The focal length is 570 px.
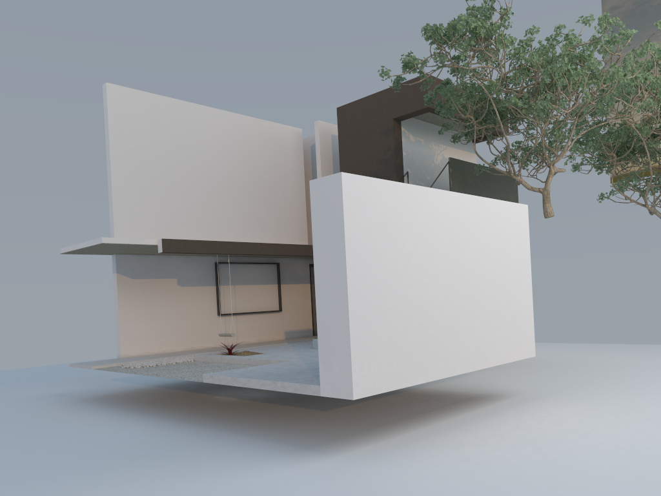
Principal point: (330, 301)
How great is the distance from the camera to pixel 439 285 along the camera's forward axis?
7072 mm

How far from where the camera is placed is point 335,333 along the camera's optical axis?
6.04 meters

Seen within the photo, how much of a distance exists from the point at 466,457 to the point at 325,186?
317 cm

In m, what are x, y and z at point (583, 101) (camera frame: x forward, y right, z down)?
(10.21, 4.54, -3.59)

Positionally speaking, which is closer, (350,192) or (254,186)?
(350,192)

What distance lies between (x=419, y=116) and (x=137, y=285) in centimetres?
758

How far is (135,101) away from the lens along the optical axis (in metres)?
12.4

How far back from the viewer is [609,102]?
10.8 m

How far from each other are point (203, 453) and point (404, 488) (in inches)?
104

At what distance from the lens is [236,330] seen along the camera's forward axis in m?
14.1

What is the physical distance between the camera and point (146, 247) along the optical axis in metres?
11.0

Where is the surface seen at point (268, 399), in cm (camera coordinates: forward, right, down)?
(999, -108, 171)

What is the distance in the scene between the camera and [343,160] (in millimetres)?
14245

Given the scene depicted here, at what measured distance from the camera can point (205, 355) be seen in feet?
35.6

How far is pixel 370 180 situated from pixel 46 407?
7.75m

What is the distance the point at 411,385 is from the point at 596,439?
2085 millimetres

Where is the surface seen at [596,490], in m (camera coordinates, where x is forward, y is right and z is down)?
(4.71, 2.20, 1.56)

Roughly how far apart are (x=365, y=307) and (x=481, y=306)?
2.41 m

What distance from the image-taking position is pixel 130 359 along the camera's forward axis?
11.5 meters

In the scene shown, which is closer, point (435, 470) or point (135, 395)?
point (435, 470)

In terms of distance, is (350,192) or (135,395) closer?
(350,192)

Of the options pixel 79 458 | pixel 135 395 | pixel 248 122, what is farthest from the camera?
pixel 248 122

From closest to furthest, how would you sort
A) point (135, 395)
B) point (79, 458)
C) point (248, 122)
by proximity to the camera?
point (79, 458) → point (135, 395) → point (248, 122)
